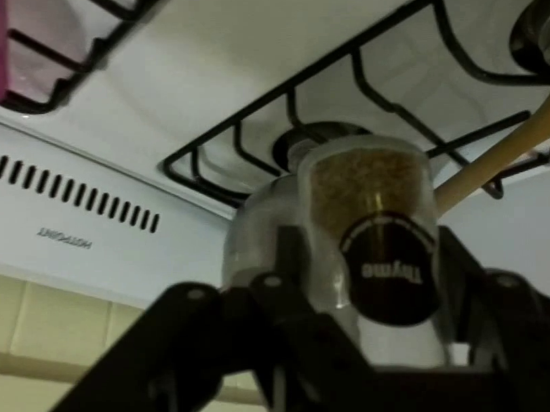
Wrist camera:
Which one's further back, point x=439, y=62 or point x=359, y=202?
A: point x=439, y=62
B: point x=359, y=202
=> A
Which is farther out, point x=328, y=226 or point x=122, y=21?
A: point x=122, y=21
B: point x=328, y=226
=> A
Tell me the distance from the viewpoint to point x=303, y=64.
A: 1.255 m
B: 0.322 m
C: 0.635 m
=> B
